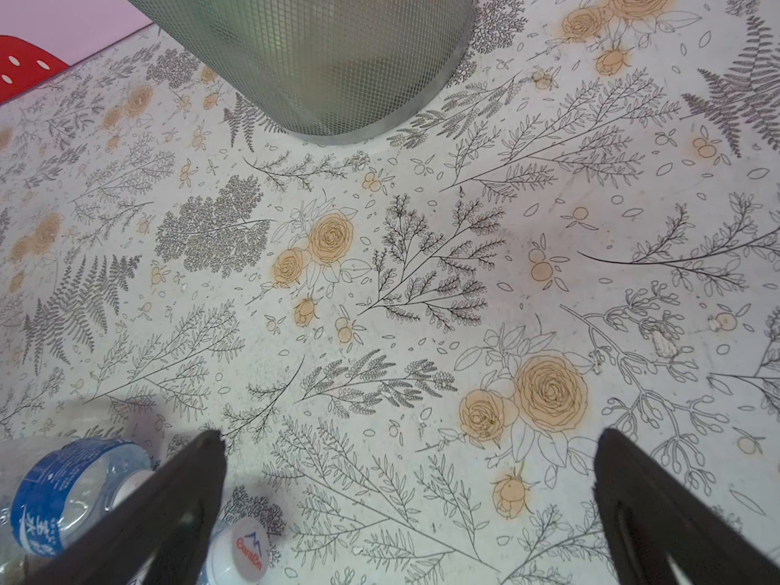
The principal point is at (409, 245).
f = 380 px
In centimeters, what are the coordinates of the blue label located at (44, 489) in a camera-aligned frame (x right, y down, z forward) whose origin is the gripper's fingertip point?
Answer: (-22.8, 9.5, 14.2)
